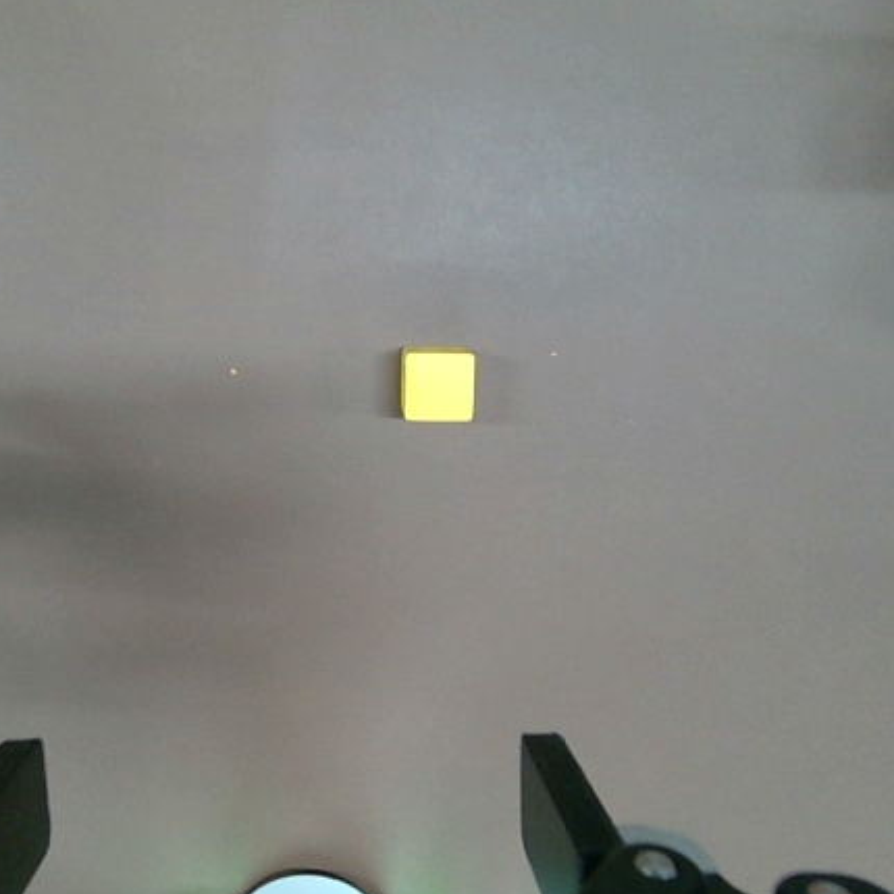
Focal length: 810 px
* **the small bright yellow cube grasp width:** 5.2 cm
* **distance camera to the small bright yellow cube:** 57.6 cm
